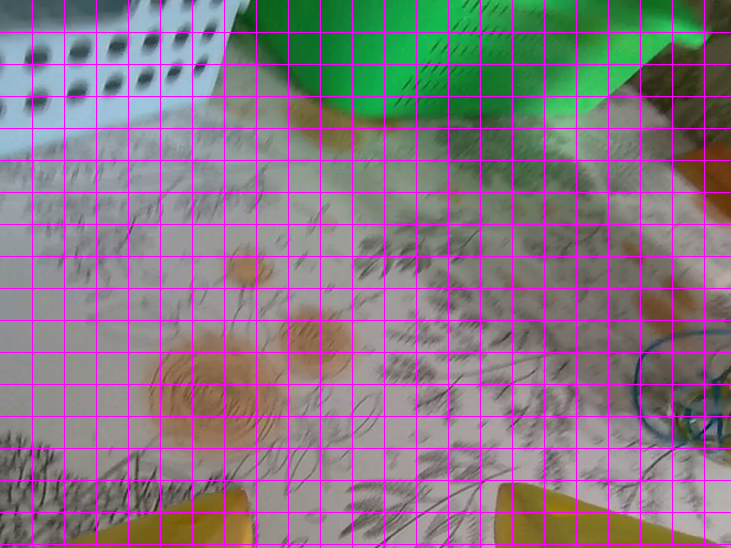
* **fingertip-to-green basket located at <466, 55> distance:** 10.0 inches.
